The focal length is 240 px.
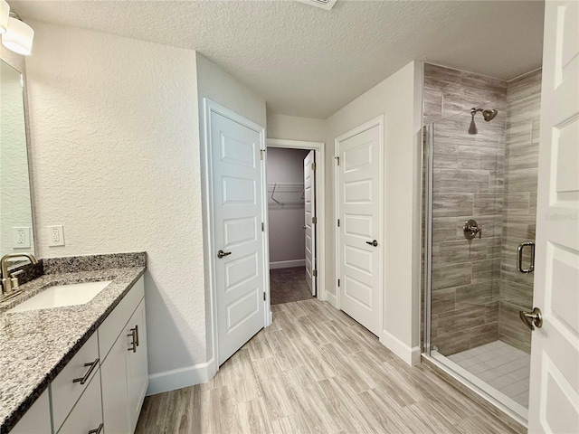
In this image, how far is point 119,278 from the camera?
4.55ft

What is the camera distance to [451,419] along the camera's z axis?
146cm

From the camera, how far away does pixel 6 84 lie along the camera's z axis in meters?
1.28

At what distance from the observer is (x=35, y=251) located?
4.71 feet

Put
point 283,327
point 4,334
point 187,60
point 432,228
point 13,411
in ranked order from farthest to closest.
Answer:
point 283,327 → point 432,228 → point 187,60 → point 4,334 → point 13,411

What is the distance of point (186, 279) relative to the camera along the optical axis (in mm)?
1730

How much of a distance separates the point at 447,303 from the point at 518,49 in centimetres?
202

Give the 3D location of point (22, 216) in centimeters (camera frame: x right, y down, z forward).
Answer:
(-153, 0, 136)

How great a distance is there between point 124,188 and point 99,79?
70 cm

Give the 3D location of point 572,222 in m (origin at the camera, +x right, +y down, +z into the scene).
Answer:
(0.79, 0.02, 0.66)

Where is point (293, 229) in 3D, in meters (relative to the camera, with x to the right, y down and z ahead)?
(0.09, 0.26, 5.14)

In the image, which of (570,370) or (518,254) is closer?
(570,370)

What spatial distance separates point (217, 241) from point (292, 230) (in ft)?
10.8

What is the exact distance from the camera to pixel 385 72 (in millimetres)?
2039

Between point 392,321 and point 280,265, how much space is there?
3.11m

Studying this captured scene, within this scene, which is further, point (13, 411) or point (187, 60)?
point (187, 60)

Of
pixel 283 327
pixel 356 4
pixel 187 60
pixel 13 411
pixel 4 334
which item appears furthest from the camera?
pixel 283 327

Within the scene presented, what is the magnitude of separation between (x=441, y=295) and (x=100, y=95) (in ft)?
9.72

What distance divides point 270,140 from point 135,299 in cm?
221

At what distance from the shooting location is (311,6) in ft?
4.35

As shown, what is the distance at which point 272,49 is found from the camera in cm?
170

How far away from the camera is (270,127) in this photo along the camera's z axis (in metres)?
2.97

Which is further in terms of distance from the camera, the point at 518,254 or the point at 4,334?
the point at 518,254
